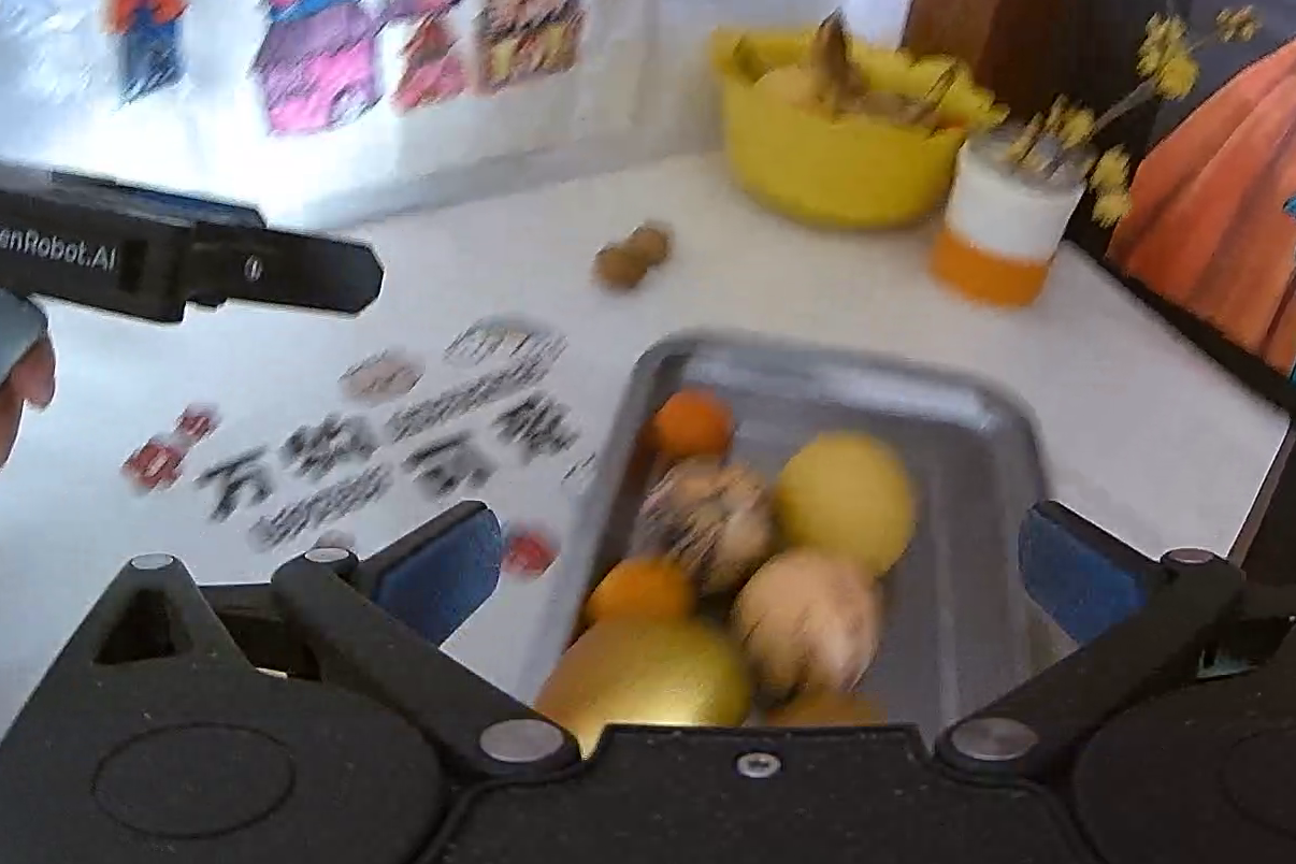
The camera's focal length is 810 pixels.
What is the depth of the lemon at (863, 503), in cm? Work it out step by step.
Physical size: about 5.6 cm
Edges: (778, 474), (916, 521)
Apparent size = sqrt((916 - 778)^2 + (521 - 474)^2) = 146 px
Distance = focal length * physical size / apparent size = 810 * 5.6 / 146 = 31.1 cm
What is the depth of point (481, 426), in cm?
35.0
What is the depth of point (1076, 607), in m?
0.103
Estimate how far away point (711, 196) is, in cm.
57.2
